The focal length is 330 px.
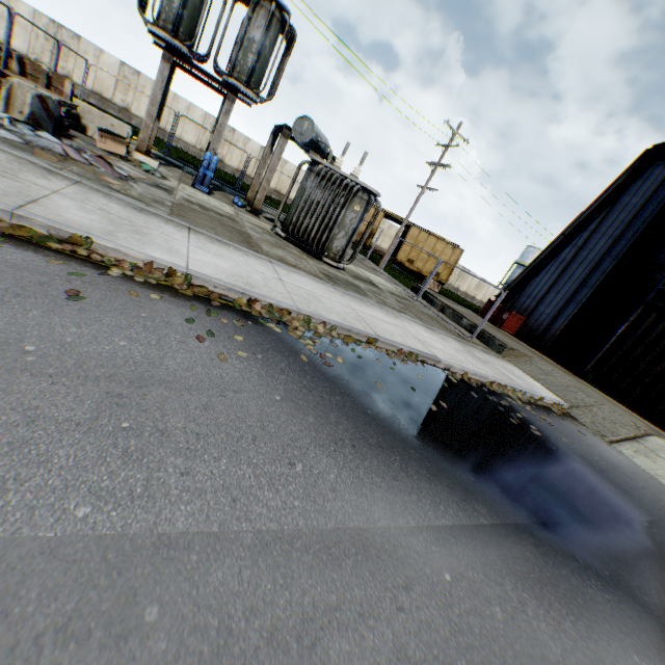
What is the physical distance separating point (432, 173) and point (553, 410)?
16170 mm

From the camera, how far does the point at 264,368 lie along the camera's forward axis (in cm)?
392

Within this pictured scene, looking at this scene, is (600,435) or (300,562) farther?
(600,435)

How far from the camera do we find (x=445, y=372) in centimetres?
767

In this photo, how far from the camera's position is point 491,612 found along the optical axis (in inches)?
96.7

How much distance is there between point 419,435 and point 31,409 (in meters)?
3.86

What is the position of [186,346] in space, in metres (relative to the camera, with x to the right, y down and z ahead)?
(-1.55, 0.15, 3.53)

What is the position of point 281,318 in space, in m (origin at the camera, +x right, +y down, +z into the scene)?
(-0.86, -0.23, 5.55)

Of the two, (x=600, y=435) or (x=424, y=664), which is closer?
(x=424, y=664)

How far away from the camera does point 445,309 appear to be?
16281 mm

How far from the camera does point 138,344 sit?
317 cm

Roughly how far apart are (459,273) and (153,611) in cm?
4763

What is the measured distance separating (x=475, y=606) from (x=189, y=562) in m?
2.07

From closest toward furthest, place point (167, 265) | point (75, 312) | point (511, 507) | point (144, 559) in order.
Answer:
point (144, 559)
point (75, 312)
point (511, 507)
point (167, 265)

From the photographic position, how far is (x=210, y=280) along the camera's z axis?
501 centimetres

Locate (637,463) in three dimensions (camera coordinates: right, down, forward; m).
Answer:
(8.41, 3.62, 9.16)

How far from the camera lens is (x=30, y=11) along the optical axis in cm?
2167

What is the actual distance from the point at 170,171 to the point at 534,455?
15.1 metres

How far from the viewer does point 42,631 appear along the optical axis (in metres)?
1.32

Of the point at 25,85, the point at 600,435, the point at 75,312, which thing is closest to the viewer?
the point at 75,312

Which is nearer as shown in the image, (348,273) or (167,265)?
(167,265)

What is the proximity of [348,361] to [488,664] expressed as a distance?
148 inches

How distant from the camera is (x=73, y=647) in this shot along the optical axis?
1318 mm
